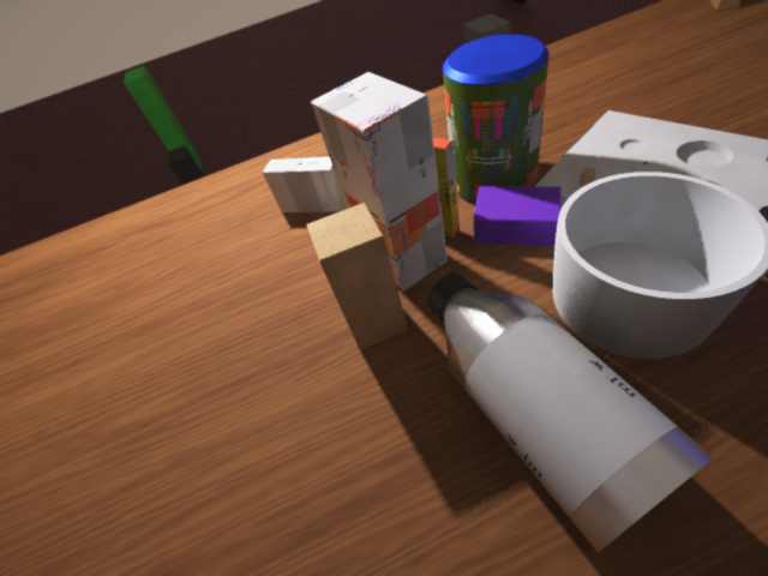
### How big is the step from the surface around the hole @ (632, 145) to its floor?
Around 0.3 centimeters.

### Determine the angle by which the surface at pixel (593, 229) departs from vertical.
Around 4°.

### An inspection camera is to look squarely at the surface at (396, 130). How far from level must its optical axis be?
Around 0°.

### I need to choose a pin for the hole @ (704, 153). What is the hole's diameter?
Around 3.8 centimeters.

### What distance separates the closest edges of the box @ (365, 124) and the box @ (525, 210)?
Around 2.8 centimeters.

